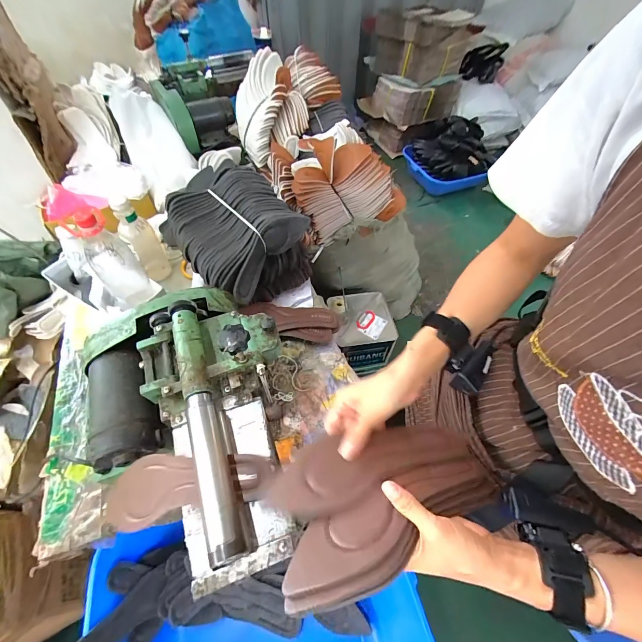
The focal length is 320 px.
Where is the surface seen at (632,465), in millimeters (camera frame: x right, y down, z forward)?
(216, 100, 220)

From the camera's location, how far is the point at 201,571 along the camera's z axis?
33.7 centimetres

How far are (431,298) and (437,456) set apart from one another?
136.6 cm

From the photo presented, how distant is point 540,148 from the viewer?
28.4 centimetres

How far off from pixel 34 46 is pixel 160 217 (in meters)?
1.562

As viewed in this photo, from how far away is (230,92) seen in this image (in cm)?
114.9

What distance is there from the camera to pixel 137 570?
0.658 meters

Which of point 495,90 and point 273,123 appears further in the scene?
point 495,90

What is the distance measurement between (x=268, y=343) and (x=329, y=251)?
646 millimetres

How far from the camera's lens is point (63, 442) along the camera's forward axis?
0.613 m

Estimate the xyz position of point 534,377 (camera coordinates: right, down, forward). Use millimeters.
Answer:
(211, 56, 313)

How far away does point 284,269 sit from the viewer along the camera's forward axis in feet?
2.382

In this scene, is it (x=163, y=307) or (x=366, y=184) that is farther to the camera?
(x=366, y=184)

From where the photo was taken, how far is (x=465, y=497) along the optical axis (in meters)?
0.333

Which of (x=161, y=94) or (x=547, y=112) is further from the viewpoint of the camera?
(x=161, y=94)

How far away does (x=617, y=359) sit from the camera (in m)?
0.202

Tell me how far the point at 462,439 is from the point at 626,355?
24.2 cm

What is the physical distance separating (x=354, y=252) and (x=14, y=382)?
1.267 metres

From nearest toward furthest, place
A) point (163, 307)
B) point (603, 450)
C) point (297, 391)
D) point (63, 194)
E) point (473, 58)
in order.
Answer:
1. point (603, 450)
2. point (163, 307)
3. point (297, 391)
4. point (63, 194)
5. point (473, 58)

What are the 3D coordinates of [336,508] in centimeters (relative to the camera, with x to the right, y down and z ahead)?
(1.6, 18.6, 31.4)

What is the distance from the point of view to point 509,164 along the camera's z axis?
1.040 feet

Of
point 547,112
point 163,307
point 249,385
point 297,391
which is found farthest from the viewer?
point 297,391

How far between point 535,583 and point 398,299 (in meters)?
1.287
